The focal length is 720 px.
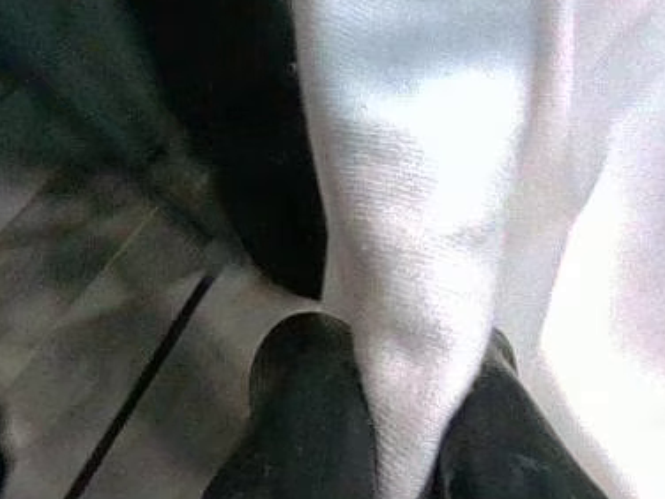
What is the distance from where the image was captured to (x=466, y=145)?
6.8 centimetres

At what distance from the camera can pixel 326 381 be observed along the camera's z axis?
65 millimetres

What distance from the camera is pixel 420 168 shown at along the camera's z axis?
67mm

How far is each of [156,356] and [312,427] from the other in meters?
0.97

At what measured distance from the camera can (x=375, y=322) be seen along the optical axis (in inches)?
2.66

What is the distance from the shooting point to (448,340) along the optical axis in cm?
6.5

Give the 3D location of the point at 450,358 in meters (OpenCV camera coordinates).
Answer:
(0.011, 0.010, 0.065)

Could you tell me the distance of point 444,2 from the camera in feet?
0.23

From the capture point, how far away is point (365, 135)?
6.9cm

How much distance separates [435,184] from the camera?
0.07 m

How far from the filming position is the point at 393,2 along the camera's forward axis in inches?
2.76

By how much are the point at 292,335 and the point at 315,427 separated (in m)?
0.01

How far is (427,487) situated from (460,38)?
1.69 inches

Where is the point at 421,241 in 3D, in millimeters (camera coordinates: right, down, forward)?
(8, -1, 67)

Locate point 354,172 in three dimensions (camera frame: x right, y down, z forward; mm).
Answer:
(2, -7, 69)

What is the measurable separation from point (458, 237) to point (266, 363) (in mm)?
23

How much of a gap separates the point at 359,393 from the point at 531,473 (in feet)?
0.06
